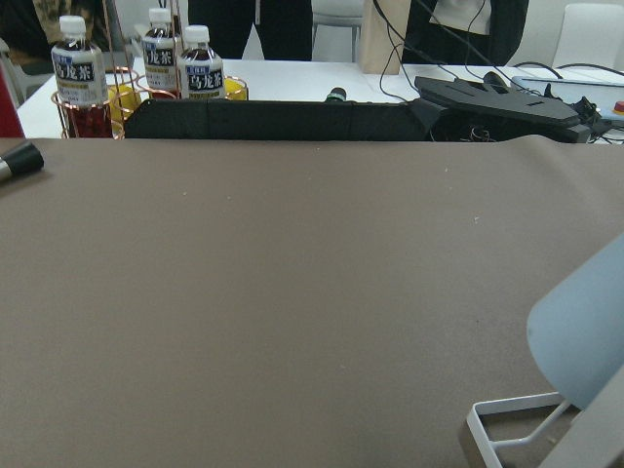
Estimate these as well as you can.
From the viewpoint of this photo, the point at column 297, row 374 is 12.2 in away.
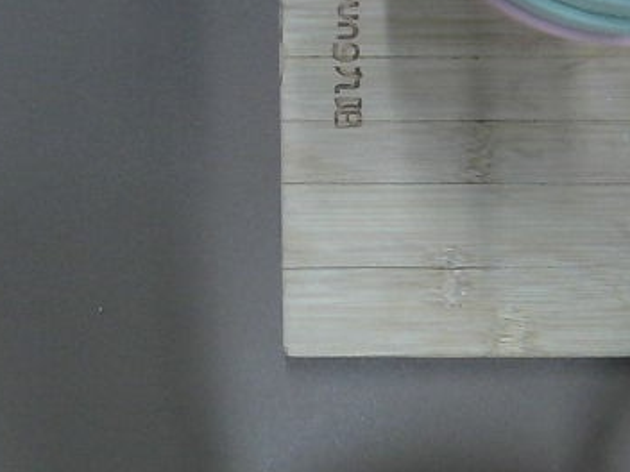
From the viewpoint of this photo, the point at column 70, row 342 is 12.5 in away.
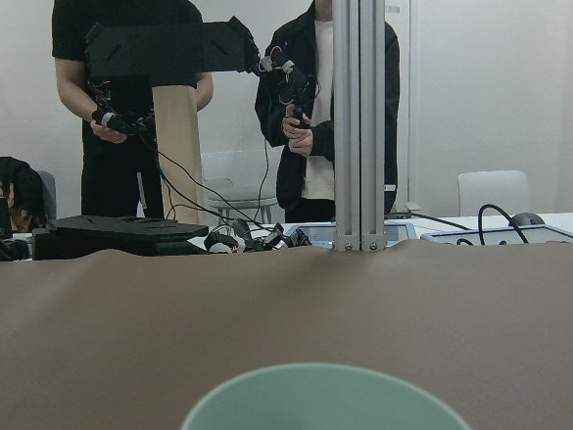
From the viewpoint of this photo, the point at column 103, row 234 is 26.9 in away.
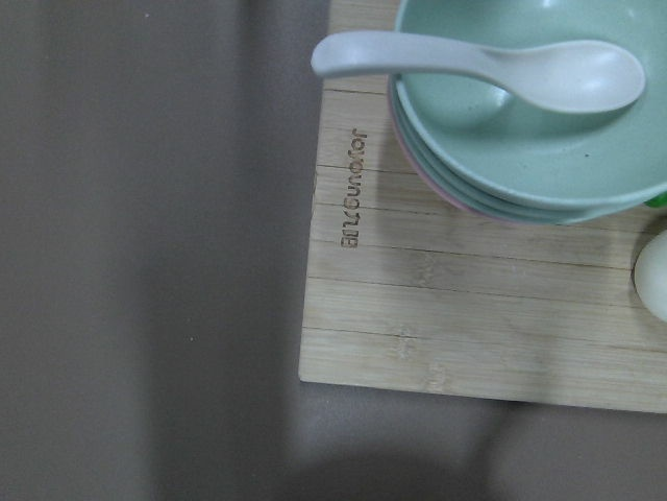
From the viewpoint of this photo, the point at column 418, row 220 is 11.3 in away.
